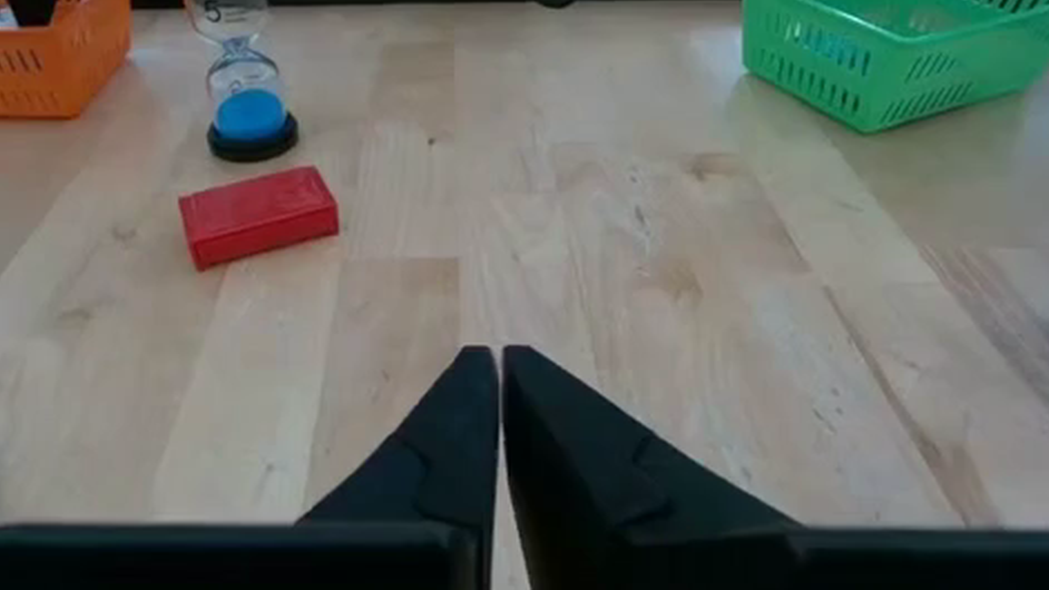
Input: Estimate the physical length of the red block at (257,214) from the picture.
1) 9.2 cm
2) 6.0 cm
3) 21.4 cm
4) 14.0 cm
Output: 2
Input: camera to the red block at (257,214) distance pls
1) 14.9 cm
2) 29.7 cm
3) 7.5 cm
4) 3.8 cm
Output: 2
